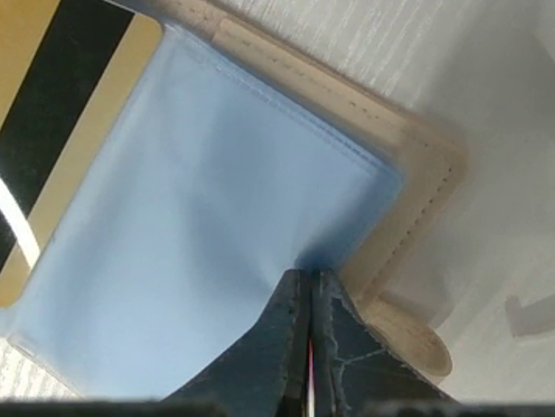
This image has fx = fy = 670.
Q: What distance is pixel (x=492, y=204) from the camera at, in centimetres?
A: 14.0
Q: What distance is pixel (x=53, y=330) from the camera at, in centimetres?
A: 17.0
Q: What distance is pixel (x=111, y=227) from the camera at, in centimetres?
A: 15.2
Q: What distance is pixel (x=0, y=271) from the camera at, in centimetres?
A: 15.7
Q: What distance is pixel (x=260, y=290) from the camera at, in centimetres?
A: 15.1
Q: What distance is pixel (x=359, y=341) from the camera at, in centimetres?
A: 9.9
